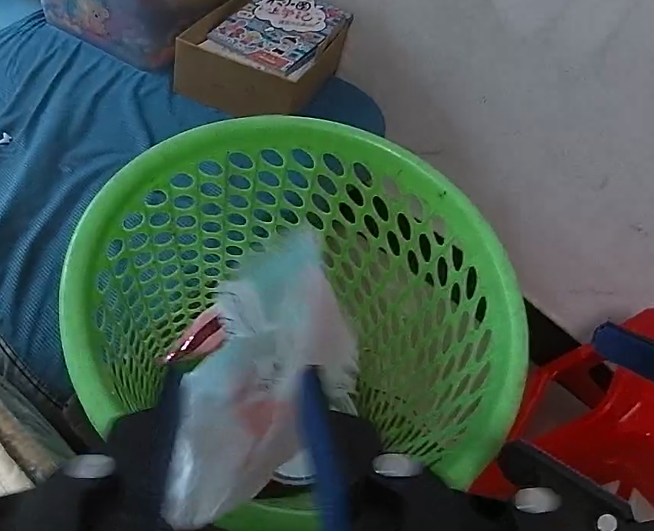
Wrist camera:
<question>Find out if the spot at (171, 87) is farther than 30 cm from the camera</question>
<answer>yep</answer>
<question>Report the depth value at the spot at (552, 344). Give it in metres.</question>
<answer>0.985 m</answer>
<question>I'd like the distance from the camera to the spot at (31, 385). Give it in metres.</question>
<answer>0.431 m</answer>
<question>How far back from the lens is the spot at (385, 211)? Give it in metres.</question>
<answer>0.363 m</answer>
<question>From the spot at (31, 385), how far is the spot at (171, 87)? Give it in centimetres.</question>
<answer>52.1 cm</answer>
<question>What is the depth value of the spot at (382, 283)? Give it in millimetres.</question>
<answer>397 mm</answer>
